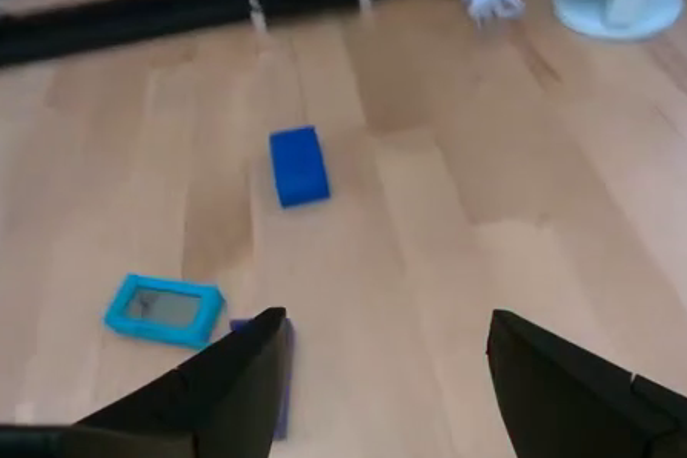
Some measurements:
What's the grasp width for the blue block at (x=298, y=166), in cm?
3.7
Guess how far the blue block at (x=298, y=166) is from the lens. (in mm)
344
